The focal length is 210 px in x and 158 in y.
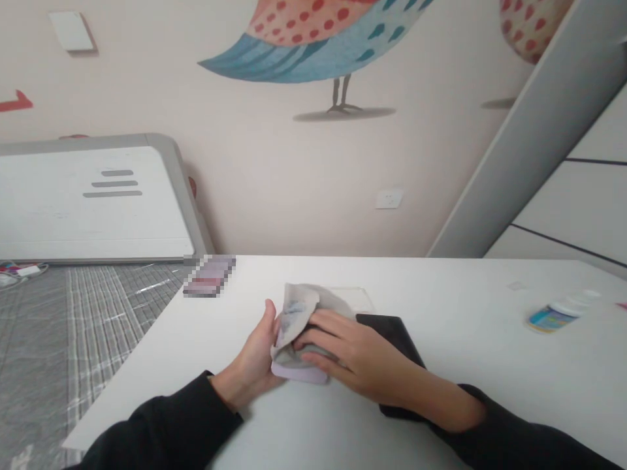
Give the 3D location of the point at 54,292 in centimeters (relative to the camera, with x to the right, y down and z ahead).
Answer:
(-91.6, 27.4, 54.5)

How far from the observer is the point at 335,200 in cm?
92.9

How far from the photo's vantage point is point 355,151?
800 millimetres

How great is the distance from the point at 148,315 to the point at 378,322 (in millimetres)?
604

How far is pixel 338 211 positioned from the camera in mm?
963

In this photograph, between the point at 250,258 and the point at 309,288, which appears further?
the point at 250,258

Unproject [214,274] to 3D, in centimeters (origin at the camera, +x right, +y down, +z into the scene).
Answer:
(-22.8, 12.3, 44.2)

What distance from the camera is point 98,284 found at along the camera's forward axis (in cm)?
59.7

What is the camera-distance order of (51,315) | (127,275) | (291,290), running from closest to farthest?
1. (291,290)
2. (51,315)
3. (127,275)

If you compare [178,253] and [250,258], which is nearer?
[250,258]

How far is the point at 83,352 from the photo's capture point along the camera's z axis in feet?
1.254

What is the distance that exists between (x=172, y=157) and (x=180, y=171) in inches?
1.98

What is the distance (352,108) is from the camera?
681 mm

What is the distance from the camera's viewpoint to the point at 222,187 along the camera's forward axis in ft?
2.745

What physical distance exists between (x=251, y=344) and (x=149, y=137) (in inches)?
28.28

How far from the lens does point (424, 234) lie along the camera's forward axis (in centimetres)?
100.9

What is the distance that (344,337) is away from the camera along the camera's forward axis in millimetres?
239

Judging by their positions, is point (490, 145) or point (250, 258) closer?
point (250, 258)

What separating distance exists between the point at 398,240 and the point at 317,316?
33.39 inches

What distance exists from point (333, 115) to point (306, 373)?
2.754 feet

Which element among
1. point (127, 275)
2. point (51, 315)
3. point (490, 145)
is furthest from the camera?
point (490, 145)

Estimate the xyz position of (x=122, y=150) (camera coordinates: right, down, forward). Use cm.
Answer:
(-56.4, -33.9, 51.3)

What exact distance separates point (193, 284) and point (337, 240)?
29.00 inches
